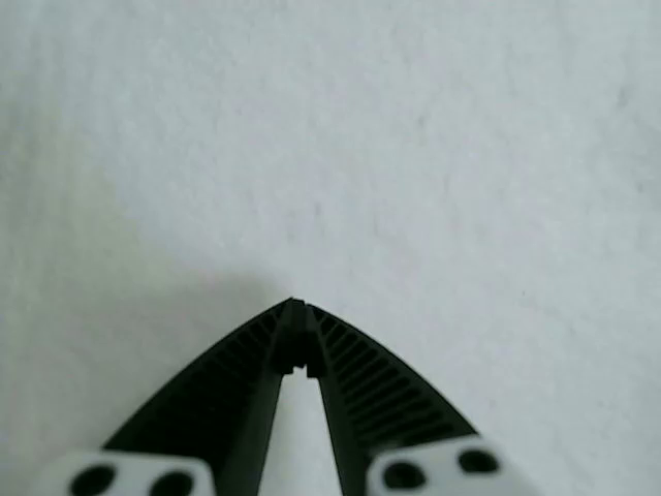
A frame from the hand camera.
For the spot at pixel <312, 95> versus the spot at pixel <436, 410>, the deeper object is the spot at pixel <312, 95>.
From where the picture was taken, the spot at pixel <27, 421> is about 15.2 cm away.
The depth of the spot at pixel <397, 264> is 15.6 cm.
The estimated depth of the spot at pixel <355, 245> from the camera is 15.8 cm.
